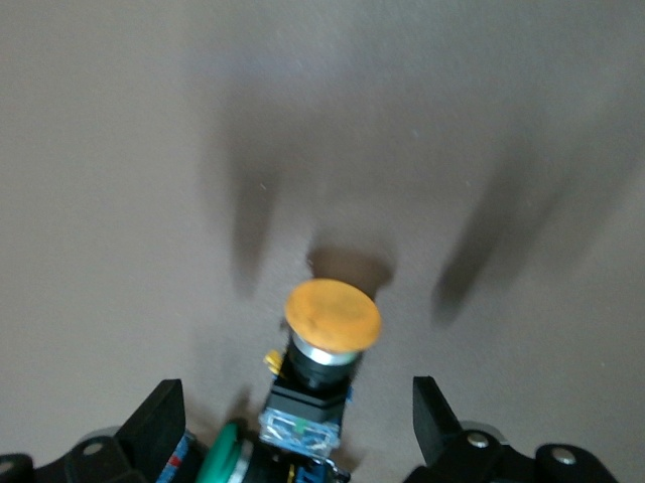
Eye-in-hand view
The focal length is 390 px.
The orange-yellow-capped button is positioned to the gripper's right.
